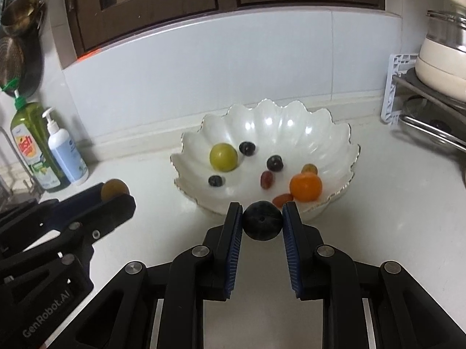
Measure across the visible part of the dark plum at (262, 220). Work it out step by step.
True size ≈ 2.3 cm
Edge pixels: (262, 200), (262, 241)
Size in the image = 241 - 200 = 41 px
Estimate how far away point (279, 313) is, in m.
0.20
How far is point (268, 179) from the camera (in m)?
0.34
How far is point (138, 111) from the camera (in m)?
0.43
